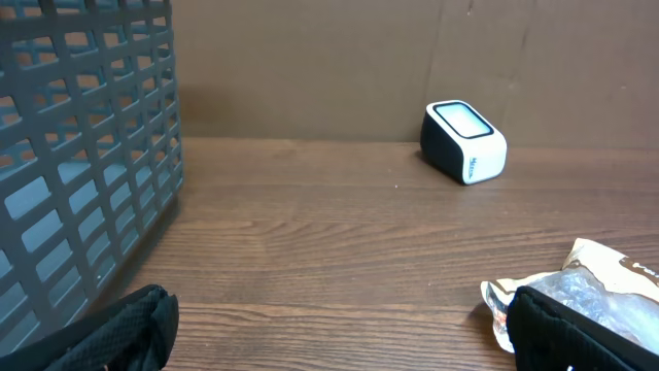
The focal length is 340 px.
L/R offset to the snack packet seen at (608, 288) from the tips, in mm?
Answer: It's 236 mm to the right.
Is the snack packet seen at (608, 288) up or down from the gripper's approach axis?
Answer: You'd move down.
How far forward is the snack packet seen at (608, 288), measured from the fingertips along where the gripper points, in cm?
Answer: About 14.5 cm.
